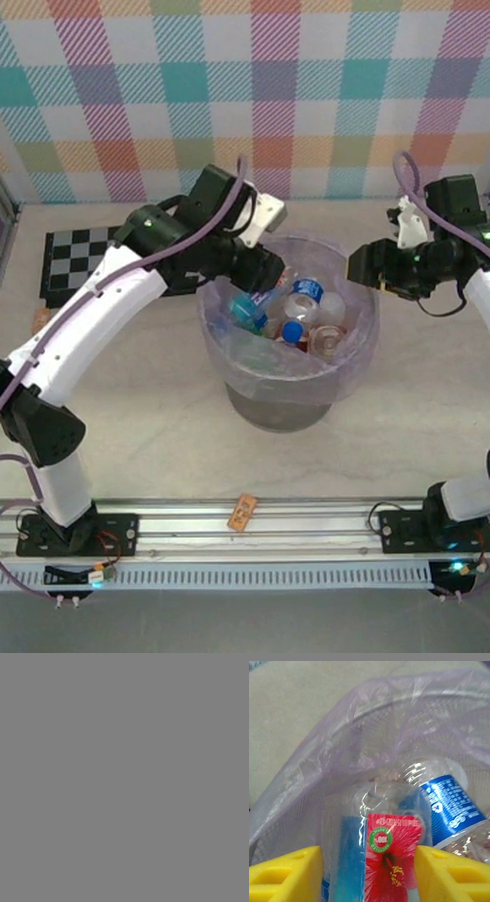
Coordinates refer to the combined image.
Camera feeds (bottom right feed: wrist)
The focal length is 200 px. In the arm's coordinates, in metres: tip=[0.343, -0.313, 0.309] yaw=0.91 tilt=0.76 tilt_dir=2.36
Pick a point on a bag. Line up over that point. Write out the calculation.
Bag: pixel (335, 751)
Where the gripper would land: (350, 846)
Offset right in the image ≈ -0.017 m
Offset up in the image ≈ 0.051 m
Image right, in the arm's axes = (cos(yaw), sin(yaw)) = (cos(0.91), sin(0.91)) = (0.614, 0.790)
Image up, in the arm's axes = (-sin(yaw), cos(yaw)) = (-0.790, 0.614)
Move = offset right × image right + offset up × image up = -0.017 × (0.614, 0.790) + 0.051 × (-0.790, 0.614) = (-0.051, 0.018) m
Goal = tip + move = (0.343, -0.313) + (-0.051, 0.018) = (0.292, -0.295) m
Distance to move = √((-0.051)² + 0.018²) = 0.054 m
Lined up before moving (within 0.02 m)? 0.054 ≥ 0.02, so no
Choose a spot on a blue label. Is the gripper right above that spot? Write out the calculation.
Blue label: pixel (450, 806)
Where the gripper would land: (350, 846)
Offset right in the image ≈ 0.061 m
Offset up in the image ≈ 0.029 m
Image right, in the arm's axes = (cos(yaw), sin(yaw)) = (cos(0.91), sin(0.91)) = (0.614, 0.790)
Image up, in the arm's axes = (-sin(yaw), cos(yaw)) = (-0.790, 0.614)
Move = offset right × image right + offset up × image up = 0.061 × (0.614, 0.790) + 0.029 × (-0.790, 0.614) = (0.015, 0.066) m
Goal = tip + move = (0.343, -0.313) + (0.015, 0.066) = (0.358, -0.247) m
Distance to move = √(0.015² + 0.066²) = 0.068 m
Lined up (within 0.02 m)? 0.068 ≥ 0.02, so no
